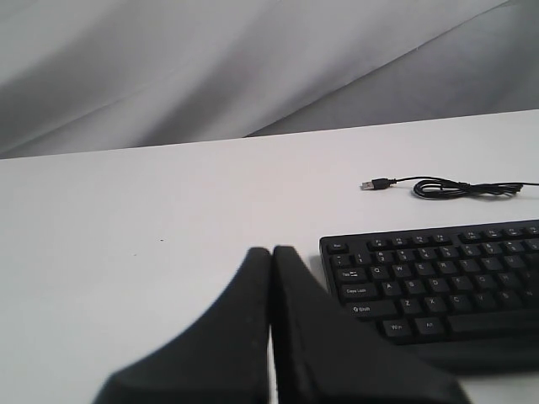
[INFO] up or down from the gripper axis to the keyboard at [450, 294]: down
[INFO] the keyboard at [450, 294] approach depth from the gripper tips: 19 cm
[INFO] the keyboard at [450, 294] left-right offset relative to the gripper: 15 cm to the right
